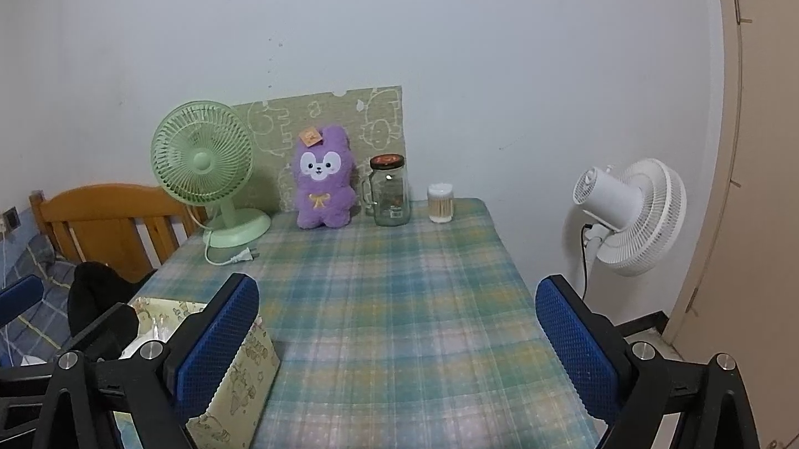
(1) How broad is the purple plush bear located at (x=323, y=168), in inches? Leave out the unit.
Solution: 4.8
